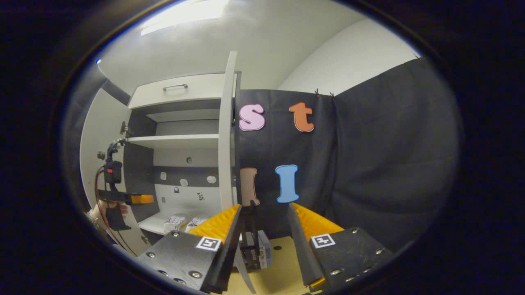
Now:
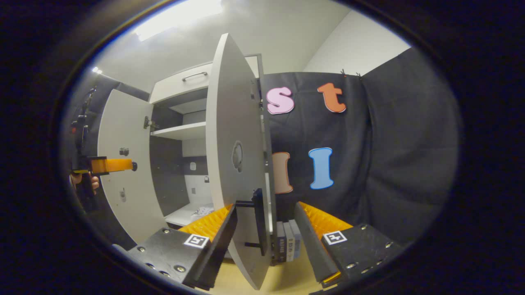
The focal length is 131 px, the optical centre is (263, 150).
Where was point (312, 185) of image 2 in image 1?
[279, 199]
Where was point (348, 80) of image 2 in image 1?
[321, 100]
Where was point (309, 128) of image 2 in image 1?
[277, 145]
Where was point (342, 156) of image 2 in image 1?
[307, 172]
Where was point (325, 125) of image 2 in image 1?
[292, 143]
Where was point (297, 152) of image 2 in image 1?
[264, 168]
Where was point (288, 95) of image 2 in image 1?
[261, 112]
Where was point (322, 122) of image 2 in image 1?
[290, 140]
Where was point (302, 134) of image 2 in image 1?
[269, 151]
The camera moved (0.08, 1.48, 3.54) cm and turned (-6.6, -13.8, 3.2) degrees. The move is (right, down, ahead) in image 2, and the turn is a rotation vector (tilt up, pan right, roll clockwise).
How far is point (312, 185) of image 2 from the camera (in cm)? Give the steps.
In image 1: (279, 199)
Lens distortion: too large to triangulate
Depth ≈ 77.4 cm
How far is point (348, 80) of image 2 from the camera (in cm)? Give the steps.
In image 1: (321, 100)
Lens distortion: too large to triangulate
Depth ≈ 73.5 cm
